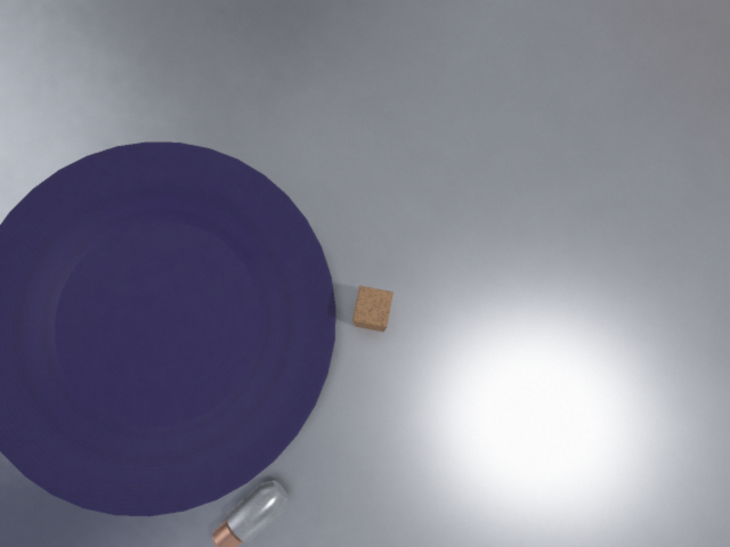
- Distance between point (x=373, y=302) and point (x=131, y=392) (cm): 16.0
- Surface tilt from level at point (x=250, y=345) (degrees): 1
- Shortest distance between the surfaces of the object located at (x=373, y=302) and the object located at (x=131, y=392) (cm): 1.1
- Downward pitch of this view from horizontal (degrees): 82
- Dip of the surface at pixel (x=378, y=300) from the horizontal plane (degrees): 0
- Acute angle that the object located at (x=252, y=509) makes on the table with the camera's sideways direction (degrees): 41
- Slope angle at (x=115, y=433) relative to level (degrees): 20
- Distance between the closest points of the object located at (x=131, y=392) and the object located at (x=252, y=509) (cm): 0.7
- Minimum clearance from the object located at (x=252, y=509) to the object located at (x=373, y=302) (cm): 9.9
